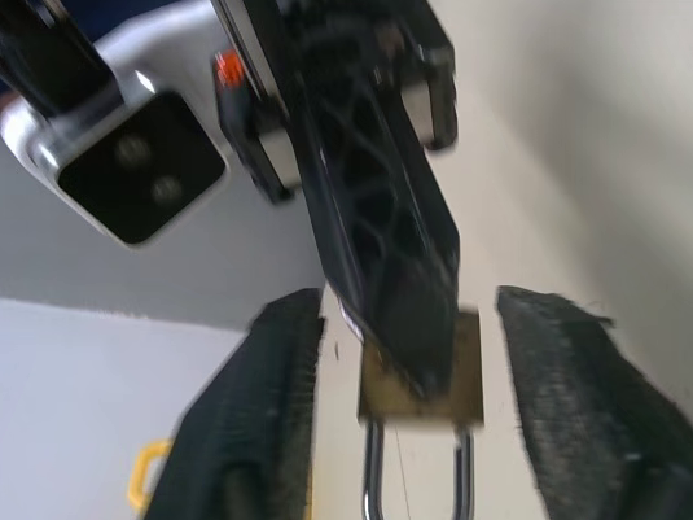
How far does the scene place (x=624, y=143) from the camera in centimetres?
19.1

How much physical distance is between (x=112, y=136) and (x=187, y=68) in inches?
1.12

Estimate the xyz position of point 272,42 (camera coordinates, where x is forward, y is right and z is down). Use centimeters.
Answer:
(10.9, -1.6, -4.7)

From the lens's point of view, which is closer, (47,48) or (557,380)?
(557,380)

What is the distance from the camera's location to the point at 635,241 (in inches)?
7.09

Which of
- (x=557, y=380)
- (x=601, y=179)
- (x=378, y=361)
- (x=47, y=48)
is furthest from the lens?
(x=601, y=179)

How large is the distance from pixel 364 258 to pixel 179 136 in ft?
0.264

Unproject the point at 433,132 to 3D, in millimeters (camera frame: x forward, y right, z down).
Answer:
(136, 23, -34)

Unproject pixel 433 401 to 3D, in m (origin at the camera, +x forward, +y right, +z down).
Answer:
(0.093, 0.016, 0.026)

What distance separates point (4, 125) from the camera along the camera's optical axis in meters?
0.143

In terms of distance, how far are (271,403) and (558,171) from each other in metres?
0.203

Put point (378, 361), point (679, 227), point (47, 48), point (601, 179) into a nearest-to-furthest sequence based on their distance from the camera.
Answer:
point (378, 361) → point (47, 48) → point (679, 227) → point (601, 179)

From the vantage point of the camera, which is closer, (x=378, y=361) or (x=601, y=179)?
(x=378, y=361)

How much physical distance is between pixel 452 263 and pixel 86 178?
0.099 metres

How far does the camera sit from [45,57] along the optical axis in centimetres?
12.1

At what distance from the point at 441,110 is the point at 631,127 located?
0.337 feet

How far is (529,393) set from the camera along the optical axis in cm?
8.8

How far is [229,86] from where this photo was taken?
0.415ft

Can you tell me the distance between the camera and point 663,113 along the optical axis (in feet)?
0.569

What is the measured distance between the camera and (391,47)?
0.390ft

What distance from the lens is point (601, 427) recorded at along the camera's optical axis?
0.062m

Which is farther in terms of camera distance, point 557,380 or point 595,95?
point 595,95

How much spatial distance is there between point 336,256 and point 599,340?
4.8 centimetres
